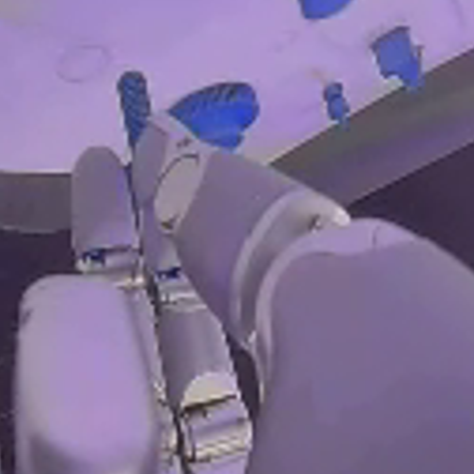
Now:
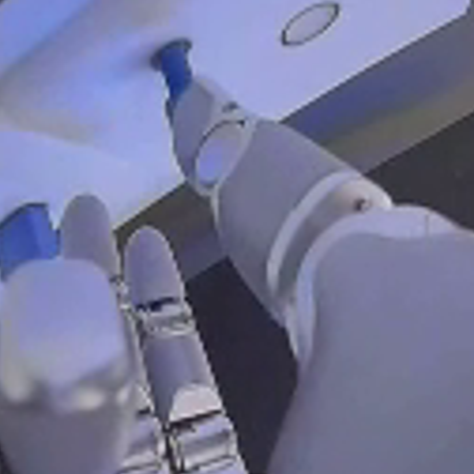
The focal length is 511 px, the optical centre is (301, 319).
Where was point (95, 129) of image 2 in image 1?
out of view
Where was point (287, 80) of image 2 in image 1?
out of view
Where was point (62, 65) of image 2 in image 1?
out of view
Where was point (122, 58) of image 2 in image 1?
out of view
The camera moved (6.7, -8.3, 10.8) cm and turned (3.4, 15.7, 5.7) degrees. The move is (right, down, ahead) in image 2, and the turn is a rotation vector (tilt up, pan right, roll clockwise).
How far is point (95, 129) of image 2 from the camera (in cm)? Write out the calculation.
Same point in image 1: out of view, so can't triangulate
Depth by eye ≈ 15.2 cm
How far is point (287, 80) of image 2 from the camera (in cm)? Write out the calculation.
Same point in image 1: out of view, so can't triangulate
Depth by eye ≈ 21.0 cm
